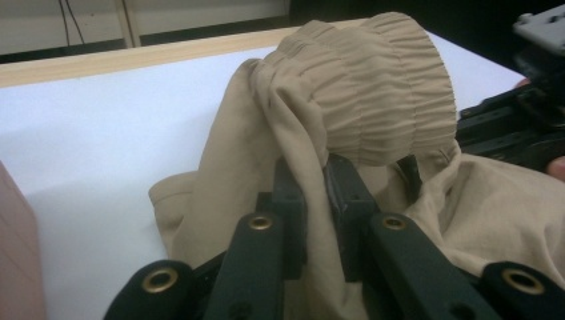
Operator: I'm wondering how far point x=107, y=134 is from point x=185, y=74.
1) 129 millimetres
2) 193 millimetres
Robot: 1
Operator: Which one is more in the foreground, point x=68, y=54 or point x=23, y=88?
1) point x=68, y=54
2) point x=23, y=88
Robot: 2
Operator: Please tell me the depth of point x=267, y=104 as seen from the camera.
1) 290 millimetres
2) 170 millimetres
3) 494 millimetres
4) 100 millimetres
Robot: 4
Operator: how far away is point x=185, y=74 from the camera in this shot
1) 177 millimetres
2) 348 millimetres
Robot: 2
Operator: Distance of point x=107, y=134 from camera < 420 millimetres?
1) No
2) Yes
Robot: 2
